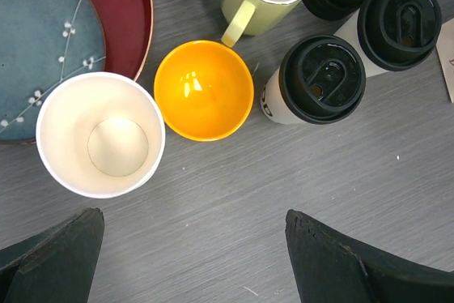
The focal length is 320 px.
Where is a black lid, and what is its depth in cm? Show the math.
Location: (321, 72)
Edges: (322, 36), (322, 123)
Size in pixels = 123 − 36 = 87 px
Actual size ≈ 8.4 cm
Distance from the camera = focal length × actual size / size in pixels = 320 × 8.4 / 87 = 30.9 cm
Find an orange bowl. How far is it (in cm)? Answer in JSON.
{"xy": [204, 85], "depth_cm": 38.9}
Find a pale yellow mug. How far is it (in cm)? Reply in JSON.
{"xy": [256, 4], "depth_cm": 31.1}
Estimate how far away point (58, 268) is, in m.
0.10
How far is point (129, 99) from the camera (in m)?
0.26
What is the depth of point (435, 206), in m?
0.46
